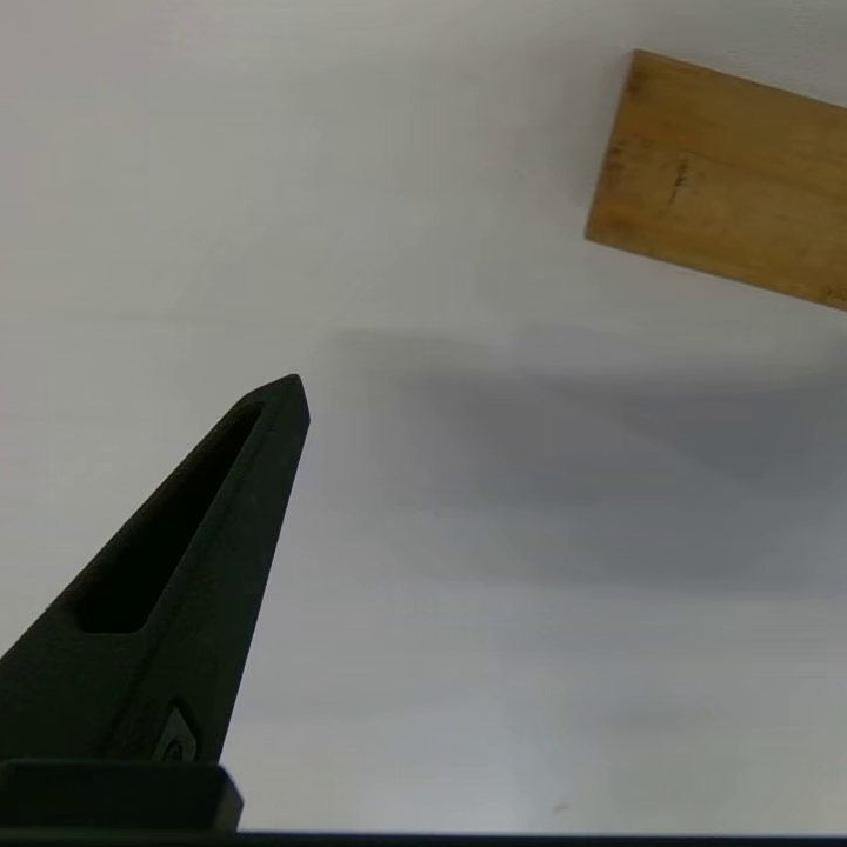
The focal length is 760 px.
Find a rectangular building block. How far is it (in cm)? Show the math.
Position in the image: (792, 188)
Edge pixels: (766, 289), (820, 102)
Size in the image = √((820 - 766)² + (289 - 102)²) = 195 px
Actual size ≈ 3.3 cm
Depth = focal length × actual size / size in the image = 760 × 3.3 / 195 = 12.9 cm
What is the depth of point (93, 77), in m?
0.148
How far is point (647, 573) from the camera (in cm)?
19.2
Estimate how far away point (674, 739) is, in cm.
21.3
